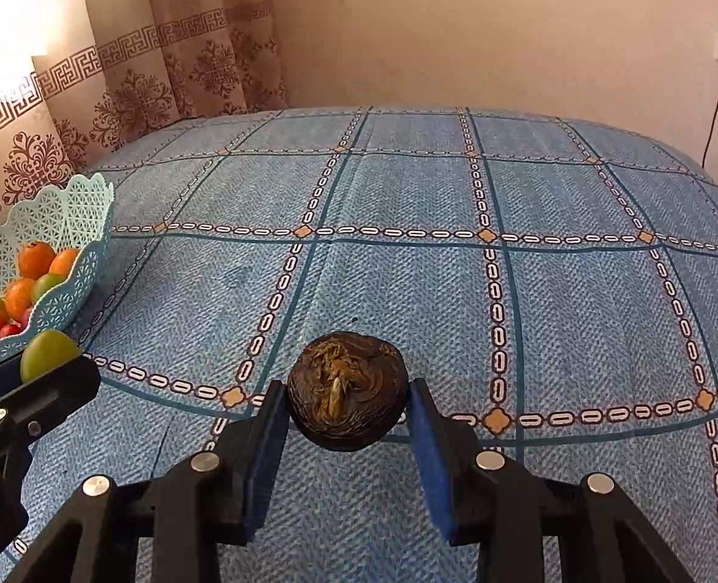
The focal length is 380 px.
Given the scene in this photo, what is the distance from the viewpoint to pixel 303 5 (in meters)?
0.88

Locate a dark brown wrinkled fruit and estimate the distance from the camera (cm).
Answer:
[347,391], 10.8 cm

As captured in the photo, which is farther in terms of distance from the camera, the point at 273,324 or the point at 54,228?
the point at 54,228

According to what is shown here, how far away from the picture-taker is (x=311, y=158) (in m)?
0.34

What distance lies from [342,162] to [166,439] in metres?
0.27

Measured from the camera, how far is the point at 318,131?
396 mm

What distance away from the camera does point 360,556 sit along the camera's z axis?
12.1 centimetres

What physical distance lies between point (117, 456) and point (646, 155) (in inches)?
21.32

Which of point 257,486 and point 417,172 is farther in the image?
point 417,172

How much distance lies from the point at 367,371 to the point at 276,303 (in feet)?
0.39

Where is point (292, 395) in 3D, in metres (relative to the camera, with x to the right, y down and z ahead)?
(-0.021, 0.033, 0.115)

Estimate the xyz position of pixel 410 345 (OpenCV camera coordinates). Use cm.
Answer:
(2.7, 2.8, 19.1)

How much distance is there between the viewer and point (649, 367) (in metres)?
0.16

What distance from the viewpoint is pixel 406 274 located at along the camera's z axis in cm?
22.7

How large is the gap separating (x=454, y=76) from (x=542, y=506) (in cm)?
115.8

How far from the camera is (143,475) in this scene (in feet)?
0.47

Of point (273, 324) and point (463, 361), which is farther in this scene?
point (273, 324)

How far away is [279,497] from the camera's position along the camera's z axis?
14.0cm

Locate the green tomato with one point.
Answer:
(49, 351)
